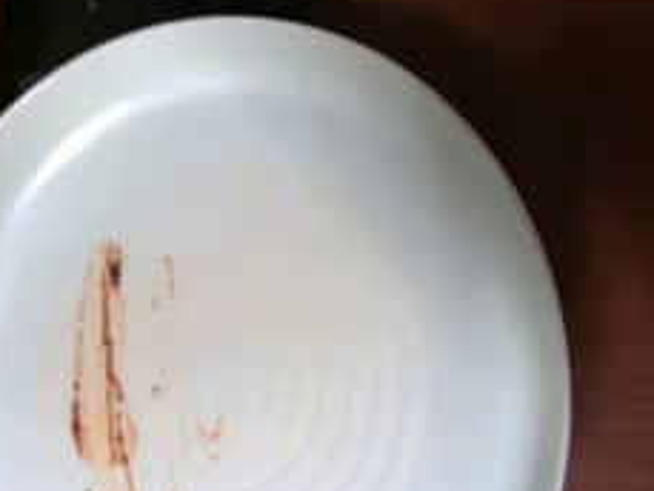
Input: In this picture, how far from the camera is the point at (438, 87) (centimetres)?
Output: 27 centimetres
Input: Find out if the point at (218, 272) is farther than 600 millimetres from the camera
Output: no
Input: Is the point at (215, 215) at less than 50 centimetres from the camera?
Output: yes
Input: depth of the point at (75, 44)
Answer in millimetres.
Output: 290 millimetres
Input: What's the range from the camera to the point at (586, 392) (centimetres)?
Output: 25 centimetres
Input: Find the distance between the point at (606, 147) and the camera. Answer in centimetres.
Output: 26 centimetres
